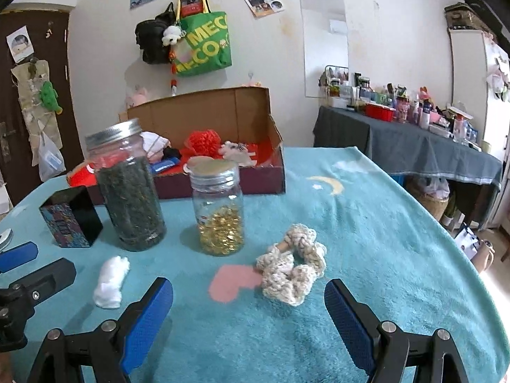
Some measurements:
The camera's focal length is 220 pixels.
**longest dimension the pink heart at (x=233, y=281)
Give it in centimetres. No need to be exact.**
4 centimetres

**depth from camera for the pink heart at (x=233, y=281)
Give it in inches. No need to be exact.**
7 inches

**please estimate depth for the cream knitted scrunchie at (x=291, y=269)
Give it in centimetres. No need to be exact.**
15 centimetres

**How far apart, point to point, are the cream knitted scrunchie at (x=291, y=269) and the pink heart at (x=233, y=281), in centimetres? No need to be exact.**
5 centimetres

